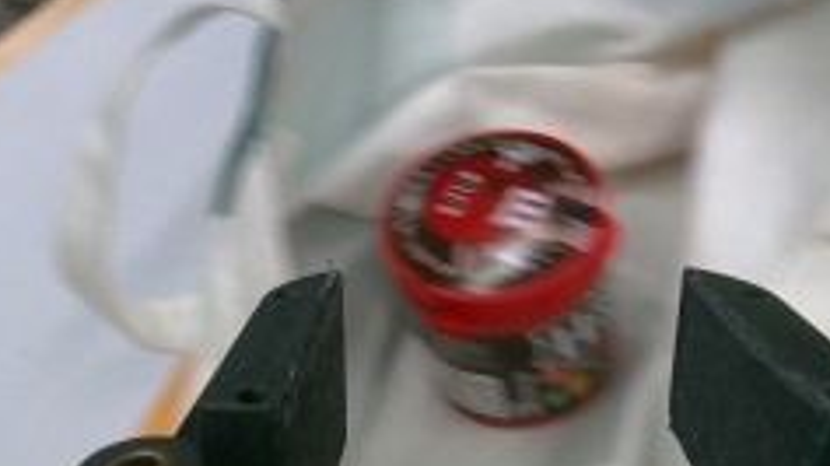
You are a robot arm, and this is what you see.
[request] How wide must the gripper open to fit around the red lid?
[reply] approximately 61 mm
[request] farther from camera: the white cloth bag or the red lid?
[reply] the white cloth bag
